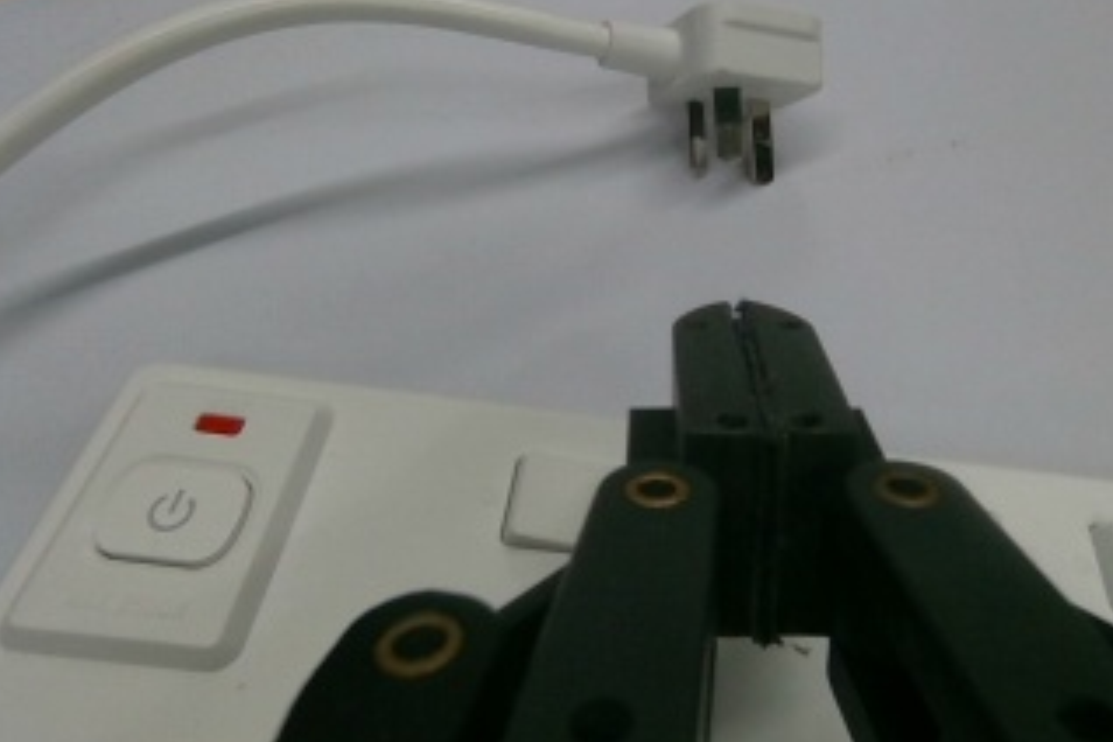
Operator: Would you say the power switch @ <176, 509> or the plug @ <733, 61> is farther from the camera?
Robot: the plug
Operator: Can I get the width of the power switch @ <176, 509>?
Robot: about 1.8 cm
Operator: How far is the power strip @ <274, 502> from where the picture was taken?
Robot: about 10.4 cm
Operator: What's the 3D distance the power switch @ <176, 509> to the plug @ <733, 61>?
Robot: about 13.5 cm
